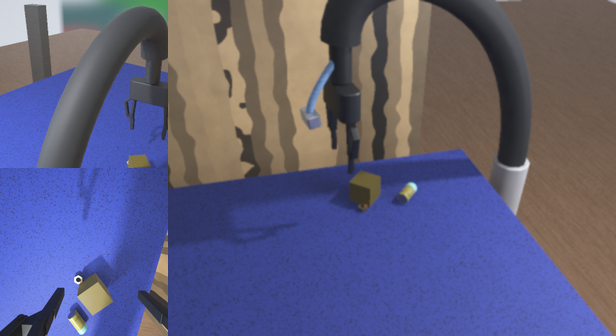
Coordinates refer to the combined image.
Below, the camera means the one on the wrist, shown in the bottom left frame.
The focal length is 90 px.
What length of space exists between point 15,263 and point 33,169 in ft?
0.724

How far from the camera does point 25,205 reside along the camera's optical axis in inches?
8.52

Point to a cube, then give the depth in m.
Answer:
(94, 294), 0.184 m

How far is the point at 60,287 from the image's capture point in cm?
23.9

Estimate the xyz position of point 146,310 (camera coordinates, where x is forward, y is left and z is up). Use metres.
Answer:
(0.663, -0.442, -0.414)

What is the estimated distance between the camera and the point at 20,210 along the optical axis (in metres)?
0.218

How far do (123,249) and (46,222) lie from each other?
0.631 ft

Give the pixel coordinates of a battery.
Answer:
(77, 322)

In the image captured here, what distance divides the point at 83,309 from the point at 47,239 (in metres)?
0.203

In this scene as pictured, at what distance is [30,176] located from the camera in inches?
8.21

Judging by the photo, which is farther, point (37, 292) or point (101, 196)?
point (37, 292)

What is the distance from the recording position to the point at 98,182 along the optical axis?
0.677 feet

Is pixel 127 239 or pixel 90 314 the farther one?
pixel 90 314

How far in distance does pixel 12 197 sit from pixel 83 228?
0.178 metres

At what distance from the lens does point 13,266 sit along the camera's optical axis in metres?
0.235

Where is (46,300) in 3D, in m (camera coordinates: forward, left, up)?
(0.244, 0.097, -0.127)

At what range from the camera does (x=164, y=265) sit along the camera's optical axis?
583mm

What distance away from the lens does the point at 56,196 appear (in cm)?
21.2

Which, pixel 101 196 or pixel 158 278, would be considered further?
pixel 158 278

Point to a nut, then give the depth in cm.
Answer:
[77,281], 23.0 cm
